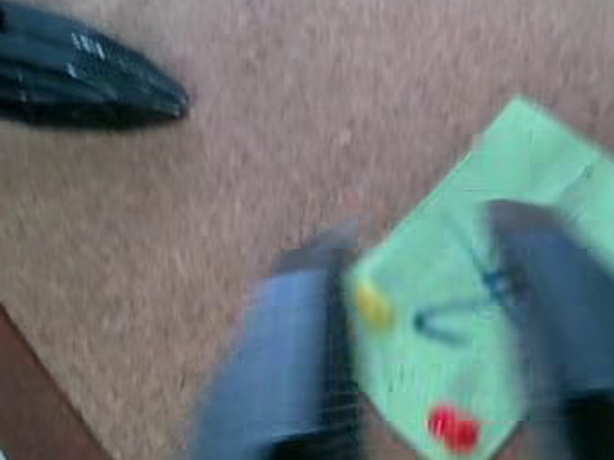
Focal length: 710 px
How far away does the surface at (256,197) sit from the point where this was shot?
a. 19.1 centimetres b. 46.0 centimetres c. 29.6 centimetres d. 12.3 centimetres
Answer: a.
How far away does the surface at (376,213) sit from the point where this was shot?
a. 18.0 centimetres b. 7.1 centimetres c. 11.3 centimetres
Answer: a.
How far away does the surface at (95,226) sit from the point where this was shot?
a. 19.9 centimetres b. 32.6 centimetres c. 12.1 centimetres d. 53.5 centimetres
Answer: a.
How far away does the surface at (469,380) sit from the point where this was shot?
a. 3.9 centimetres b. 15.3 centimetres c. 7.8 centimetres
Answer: b.
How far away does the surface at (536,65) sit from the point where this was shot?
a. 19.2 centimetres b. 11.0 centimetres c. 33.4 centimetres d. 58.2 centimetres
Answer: a.
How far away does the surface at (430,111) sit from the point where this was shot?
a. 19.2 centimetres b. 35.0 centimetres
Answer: a.
